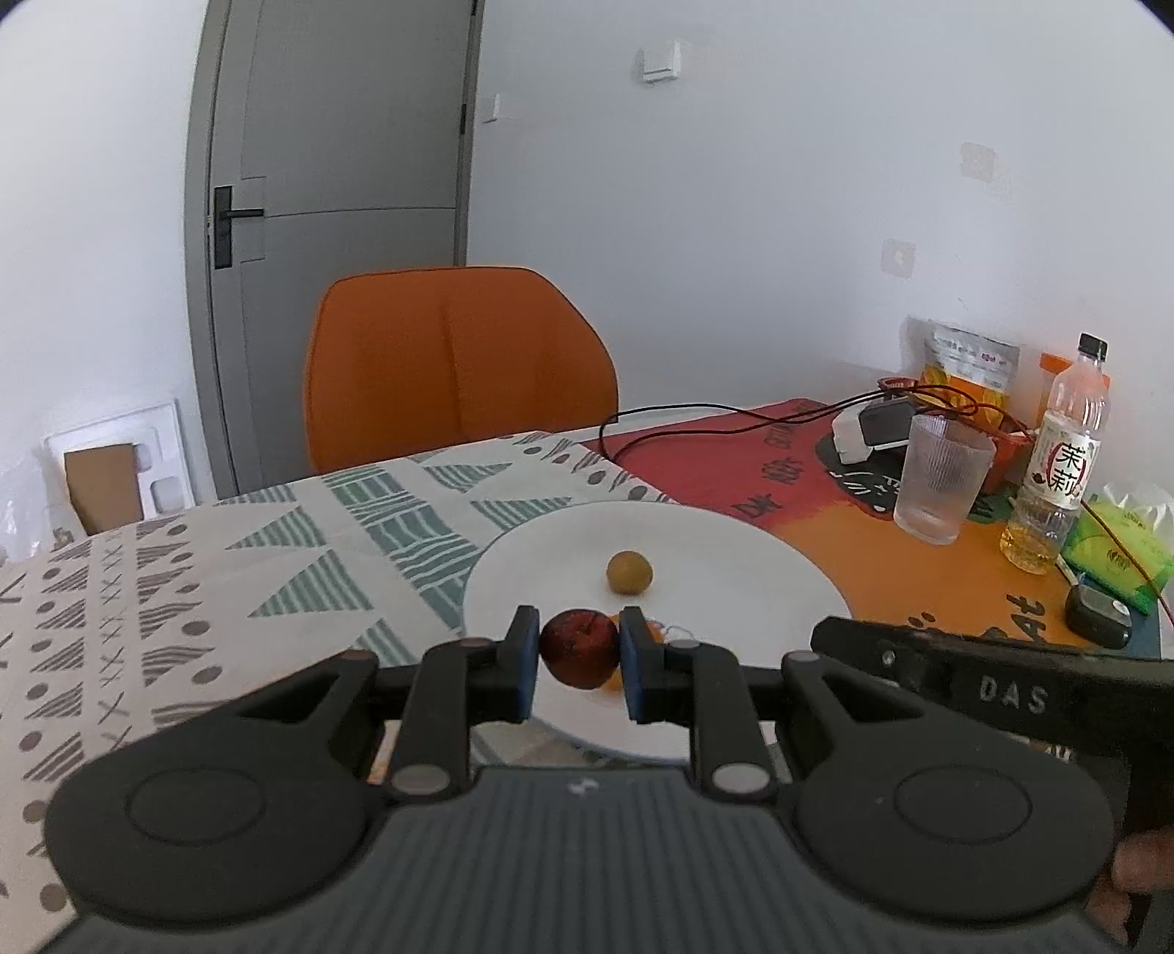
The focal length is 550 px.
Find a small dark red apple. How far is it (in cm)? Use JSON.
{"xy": [580, 641], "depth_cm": 12.6}
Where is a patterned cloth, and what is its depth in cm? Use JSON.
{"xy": [132, 630], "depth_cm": 24.3}
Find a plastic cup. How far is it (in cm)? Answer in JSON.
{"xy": [947, 455], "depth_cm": 38.9}
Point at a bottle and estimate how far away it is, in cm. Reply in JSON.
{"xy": [1041, 521], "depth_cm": 36.9}
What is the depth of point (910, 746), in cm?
5.7
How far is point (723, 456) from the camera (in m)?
0.566
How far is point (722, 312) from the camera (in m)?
0.941
